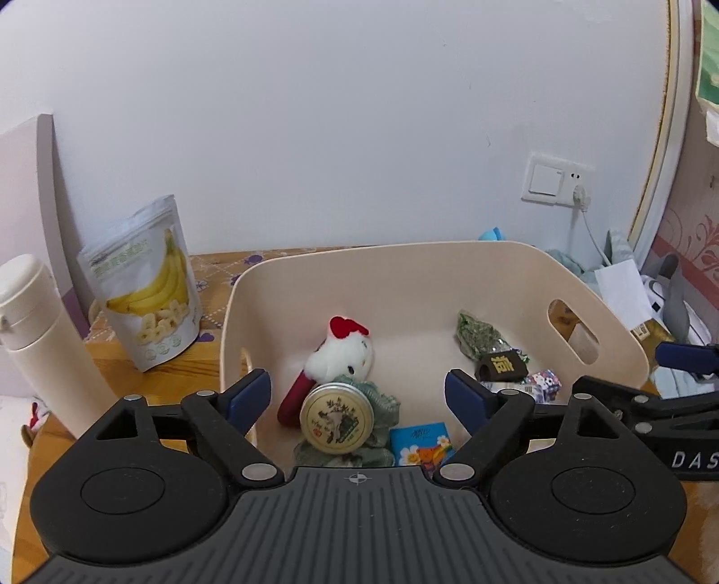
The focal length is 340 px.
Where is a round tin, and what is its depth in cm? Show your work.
Pixel: (337, 420)
Edges: (299, 418), (374, 418)
Size in the image = 374 - 299 = 75 px
Real size ≈ 5.3 cm
Depth = focal length · real size / size in the image = 340 · 5.3 / 75 = 24.0 cm
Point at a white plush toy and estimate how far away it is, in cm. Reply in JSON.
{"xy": [346, 355], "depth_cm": 27.5}
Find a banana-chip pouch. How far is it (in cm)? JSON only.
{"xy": [148, 287], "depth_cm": 27.8}
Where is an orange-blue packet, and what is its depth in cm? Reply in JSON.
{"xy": [420, 444], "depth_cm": 23.3}
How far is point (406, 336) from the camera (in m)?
0.34
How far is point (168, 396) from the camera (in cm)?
27.9
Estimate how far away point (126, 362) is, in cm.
30.5
